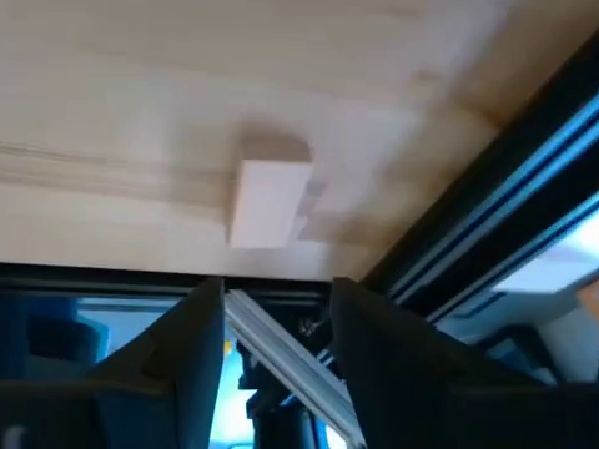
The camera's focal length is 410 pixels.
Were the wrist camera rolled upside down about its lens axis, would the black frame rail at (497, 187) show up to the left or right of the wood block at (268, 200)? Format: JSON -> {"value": "left"}
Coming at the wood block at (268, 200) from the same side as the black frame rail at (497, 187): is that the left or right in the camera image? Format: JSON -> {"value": "right"}
